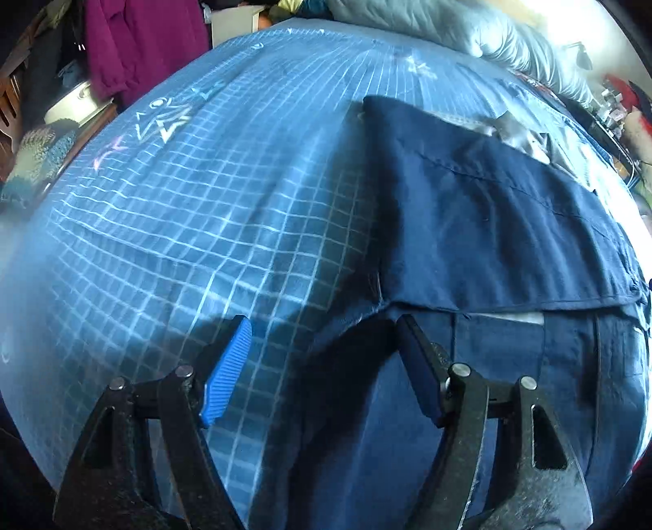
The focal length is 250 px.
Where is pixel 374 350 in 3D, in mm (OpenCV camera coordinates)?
(25, 42, 111)

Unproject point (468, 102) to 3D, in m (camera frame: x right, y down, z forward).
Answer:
(0.209, -0.223, 0.257)

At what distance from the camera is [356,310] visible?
0.121 m

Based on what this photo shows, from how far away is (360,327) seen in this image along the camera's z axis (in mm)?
118

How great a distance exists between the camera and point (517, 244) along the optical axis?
0.131 m

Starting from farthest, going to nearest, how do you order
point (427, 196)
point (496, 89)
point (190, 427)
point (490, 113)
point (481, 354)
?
point (496, 89), point (490, 113), point (427, 196), point (481, 354), point (190, 427)

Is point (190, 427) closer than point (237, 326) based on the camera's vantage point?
Yes

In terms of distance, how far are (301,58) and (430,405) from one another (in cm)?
42.2

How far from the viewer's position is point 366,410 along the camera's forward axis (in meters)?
0.097

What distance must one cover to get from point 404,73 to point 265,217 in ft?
1.059

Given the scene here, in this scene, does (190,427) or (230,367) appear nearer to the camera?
(190,427)

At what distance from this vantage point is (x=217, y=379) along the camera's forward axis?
0.070m

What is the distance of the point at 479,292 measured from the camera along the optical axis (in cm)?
12.5

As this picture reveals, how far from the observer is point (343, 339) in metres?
0.118

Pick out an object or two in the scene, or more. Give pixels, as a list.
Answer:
- dark navy garment [485, 228]
- blue gridded mat [212, 196]

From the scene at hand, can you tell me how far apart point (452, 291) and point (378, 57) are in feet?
1.343

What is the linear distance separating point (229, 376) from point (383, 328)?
73 millimetres

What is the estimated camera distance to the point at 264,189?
164 mm
